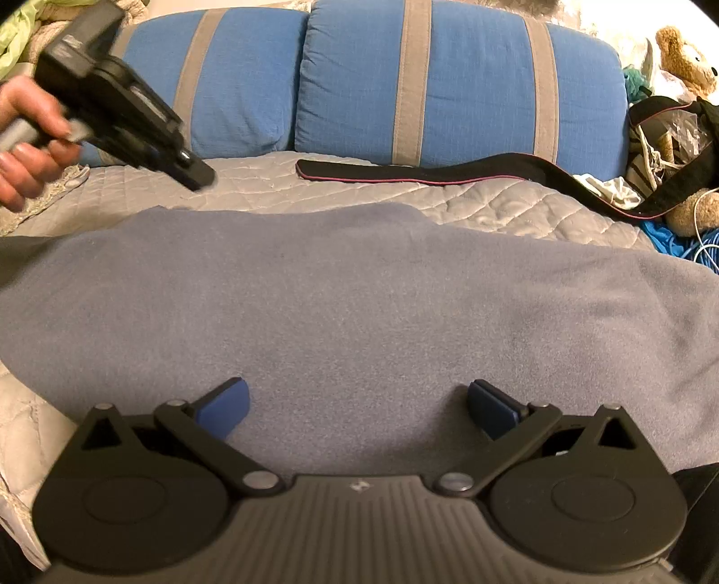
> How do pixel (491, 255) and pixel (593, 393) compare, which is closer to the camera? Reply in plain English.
Weighing pixel (491, 255) against pixel (593, 393) for camera distance, the nearer is pixel (593, 393).
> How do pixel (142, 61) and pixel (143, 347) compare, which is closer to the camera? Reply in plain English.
Weighing pixel (142, 61) against pixel (143, 347) for camera distance, the nearer is pixel (143, 347).
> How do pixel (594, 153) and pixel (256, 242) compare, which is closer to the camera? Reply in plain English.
Weighing pixel (594, 153) against pixel (256, 242) for camera distance, the nearer is pixel (256, 242).
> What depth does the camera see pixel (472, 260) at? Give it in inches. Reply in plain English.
From where the picture was taken, pixel (472, 260) is about 8.9 inches away.
